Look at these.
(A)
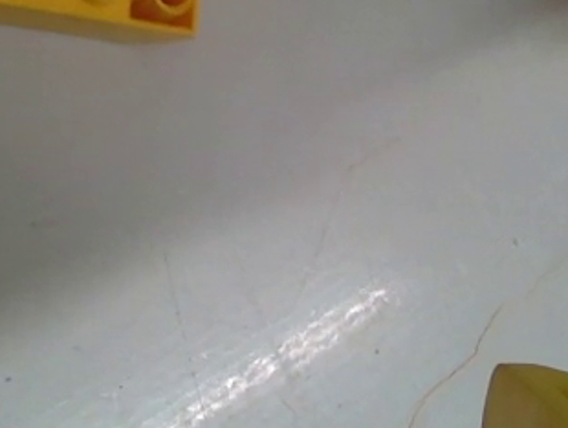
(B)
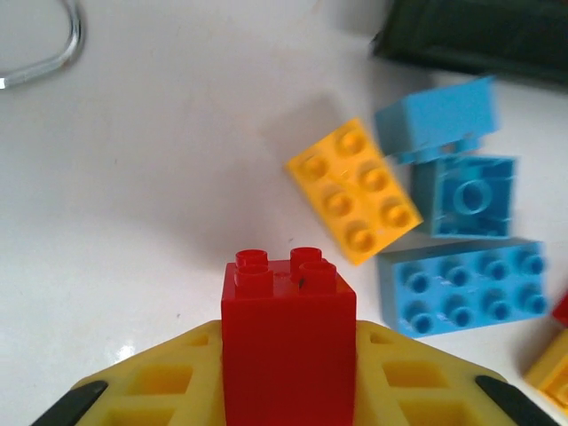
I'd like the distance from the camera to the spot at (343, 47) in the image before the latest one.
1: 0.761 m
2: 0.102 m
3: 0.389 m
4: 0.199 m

4

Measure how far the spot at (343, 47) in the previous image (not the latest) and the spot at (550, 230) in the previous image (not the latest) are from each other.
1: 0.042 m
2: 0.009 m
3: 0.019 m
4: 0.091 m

4

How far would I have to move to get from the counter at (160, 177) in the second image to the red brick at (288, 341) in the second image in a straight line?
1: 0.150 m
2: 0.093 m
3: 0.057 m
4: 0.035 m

2

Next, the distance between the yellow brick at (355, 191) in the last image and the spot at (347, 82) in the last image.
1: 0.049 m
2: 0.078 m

1

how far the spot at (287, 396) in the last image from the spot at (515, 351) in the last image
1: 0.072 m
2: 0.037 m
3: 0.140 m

3

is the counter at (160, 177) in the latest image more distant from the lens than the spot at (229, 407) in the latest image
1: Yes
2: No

1

